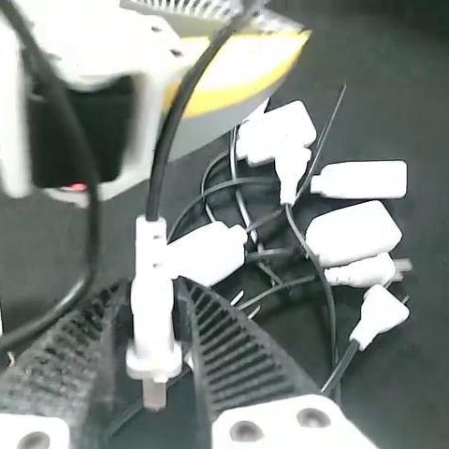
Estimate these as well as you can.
Input: What's your best estimate of how long one of the sockets is?
A: 1.3 centimeters
B: 2.7 centimeters
C: 5.4 centimeters
D: 0.7 centimeters
Output: C: 5.4 centimeters
Input: How wide is one of the sockets where the fingers would close on it?
A: 3.4 centimeters
B: 7.1 centimeters
Output: A: 3.4 centimeters
Input: hey which is further back, the sockets or the white plug
A: the white plug
B: the sockets
Output: B: the sockets
